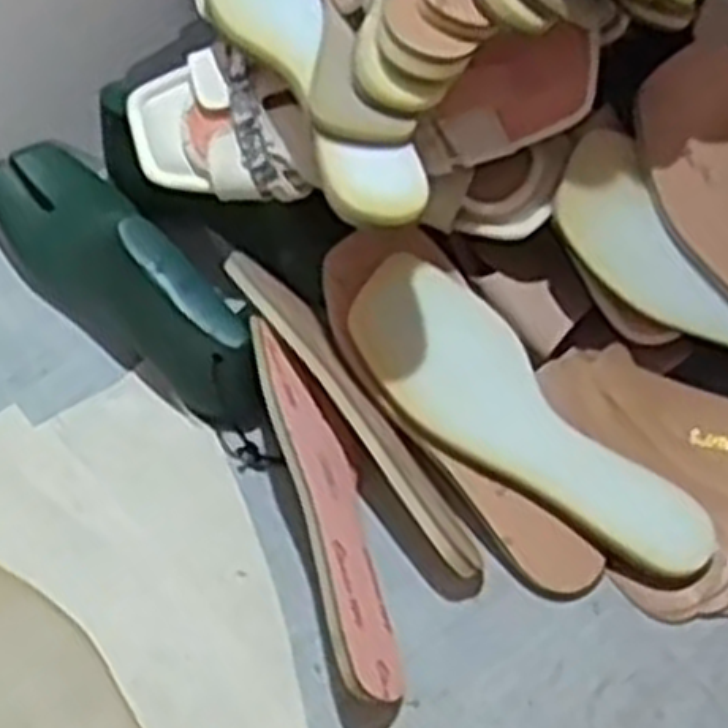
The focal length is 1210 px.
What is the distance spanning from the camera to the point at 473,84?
27.31 inches

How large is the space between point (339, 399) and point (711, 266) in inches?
8.69

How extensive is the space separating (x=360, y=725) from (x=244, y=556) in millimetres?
116

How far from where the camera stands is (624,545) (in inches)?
26.09

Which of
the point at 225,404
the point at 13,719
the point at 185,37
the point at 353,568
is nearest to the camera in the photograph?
the point at 13,719

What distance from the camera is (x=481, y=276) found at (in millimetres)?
754

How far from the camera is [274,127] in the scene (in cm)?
69.2

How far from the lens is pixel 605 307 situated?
0.718 metres

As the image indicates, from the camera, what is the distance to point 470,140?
68.7 cm

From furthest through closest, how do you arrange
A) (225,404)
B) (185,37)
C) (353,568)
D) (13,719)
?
(185,37)
(225,404)
(353,568)
(13,719)

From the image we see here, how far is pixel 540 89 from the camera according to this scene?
2.264 ft

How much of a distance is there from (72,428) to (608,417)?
31.7 cm

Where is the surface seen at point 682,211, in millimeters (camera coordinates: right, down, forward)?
(176, -84, 694)

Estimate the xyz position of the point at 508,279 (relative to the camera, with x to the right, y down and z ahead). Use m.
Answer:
(0.087, -0.051, 0.744)

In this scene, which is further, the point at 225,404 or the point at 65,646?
the point at 225,404

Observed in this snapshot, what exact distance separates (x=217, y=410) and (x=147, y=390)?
58mm

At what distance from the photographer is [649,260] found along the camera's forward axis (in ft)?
2.292

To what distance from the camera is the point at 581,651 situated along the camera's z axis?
2.122 feet

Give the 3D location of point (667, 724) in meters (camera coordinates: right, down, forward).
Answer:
(0.157, 0.187, 0.630)

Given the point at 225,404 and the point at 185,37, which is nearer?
the point at 225,404

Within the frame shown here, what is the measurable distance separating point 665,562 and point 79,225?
416 millimetres

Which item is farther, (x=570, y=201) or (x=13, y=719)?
(x=570, y=201)

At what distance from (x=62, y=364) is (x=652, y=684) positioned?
39.9 centimetres
